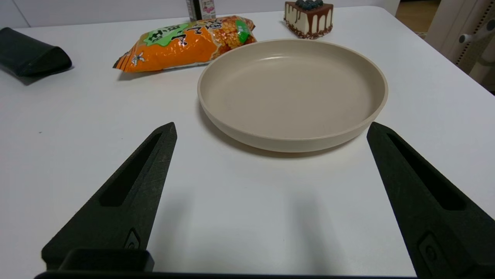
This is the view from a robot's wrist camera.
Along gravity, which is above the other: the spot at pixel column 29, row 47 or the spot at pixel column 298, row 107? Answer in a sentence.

It's the spot at pixel column 29, row 47.

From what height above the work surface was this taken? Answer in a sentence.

The camera is at 0.18 m.

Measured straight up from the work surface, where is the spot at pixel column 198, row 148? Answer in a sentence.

Its height is 0.00 m.

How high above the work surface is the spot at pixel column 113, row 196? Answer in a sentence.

Its height is 0.11 m.

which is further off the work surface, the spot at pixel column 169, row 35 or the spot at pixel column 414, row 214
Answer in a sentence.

The spot at pixel column 414, row 214 is higher.

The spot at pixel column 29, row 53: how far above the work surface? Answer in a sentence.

It's 0.03 m up.

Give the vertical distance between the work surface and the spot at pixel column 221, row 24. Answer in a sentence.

It's 0.05 m up.

